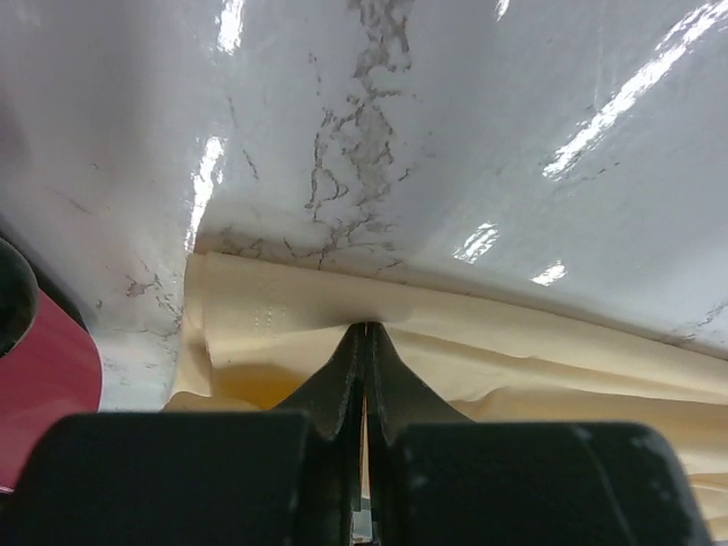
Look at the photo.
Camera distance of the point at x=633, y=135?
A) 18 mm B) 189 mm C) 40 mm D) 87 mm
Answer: D) 87 mm
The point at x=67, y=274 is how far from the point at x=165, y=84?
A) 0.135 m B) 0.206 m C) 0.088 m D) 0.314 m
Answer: C) 0.088 m
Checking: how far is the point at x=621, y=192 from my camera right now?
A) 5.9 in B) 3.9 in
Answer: B) 3.9 in
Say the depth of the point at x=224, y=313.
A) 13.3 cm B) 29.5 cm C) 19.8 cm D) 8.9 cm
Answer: A) 13.3 cm
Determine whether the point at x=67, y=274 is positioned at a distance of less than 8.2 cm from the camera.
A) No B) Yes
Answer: A) No
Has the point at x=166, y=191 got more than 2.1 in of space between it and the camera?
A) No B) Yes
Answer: B) Yes
